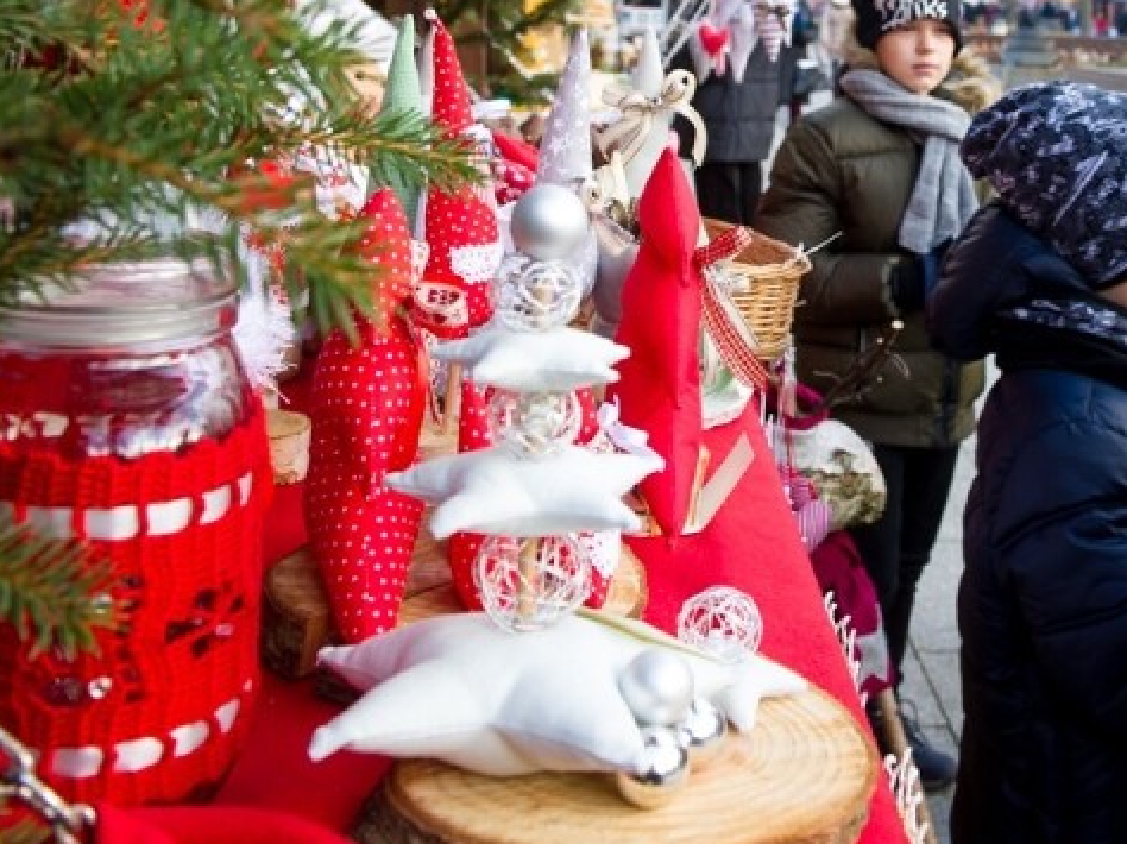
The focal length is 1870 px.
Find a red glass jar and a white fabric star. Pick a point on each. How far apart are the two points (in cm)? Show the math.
Red glass jar: at (143, 500), depth ≈ 70.7 cm
White fabric star: at (521, 693), depth ≈ 76.0 cm
Offset across the image ≈ 16.0 cm
Depth offset = 76.0 - 70.7 = 5.3 cm
Total distance = sqrt(offset across the image^2 + depth offset^2) = sqrt(16.0^2 + 5.3^2) = 16.9 cm
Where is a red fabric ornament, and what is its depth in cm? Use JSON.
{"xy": [369, 443], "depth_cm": 91.1}
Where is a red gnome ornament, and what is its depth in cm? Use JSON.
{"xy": [457, 279], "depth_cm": 116.1}
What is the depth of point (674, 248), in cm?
114.7
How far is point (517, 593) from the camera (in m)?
0.81
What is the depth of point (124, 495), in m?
0.70
